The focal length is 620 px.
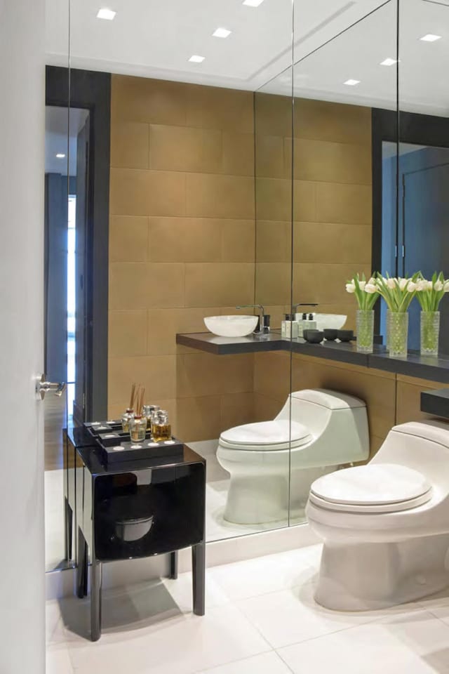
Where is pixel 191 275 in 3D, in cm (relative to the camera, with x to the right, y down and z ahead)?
(-15, -28, 278)

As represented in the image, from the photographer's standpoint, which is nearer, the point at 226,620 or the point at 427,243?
the point at 226,620

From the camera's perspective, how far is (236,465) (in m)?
2.87

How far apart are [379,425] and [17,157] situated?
7.44 ft

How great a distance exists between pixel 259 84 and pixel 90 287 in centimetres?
124

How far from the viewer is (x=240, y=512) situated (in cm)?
291

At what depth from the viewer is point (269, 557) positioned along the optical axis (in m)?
2.91

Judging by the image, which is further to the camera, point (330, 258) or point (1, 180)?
point (330, 258)

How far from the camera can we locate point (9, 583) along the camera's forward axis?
109 centimetres

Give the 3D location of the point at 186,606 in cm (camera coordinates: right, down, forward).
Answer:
(-15, 107, 245)

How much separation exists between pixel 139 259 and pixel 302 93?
46.1 inches

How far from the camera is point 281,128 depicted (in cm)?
297

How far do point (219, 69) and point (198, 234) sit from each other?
2.46 feet

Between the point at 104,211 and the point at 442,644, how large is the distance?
2100 mm

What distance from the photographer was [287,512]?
3.04 metres

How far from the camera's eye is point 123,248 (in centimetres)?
264

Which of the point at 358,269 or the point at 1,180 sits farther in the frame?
the point at 358,269

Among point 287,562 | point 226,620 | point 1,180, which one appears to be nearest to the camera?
point 1,180

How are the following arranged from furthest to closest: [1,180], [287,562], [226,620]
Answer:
1. [287,562]
2. [226,620]
3. [1,180]

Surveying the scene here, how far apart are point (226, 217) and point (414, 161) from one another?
3.02 ft

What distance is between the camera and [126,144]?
2.62 m

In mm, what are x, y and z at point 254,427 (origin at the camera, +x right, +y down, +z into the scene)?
(142, 433, 2943)

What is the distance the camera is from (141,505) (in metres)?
2.49
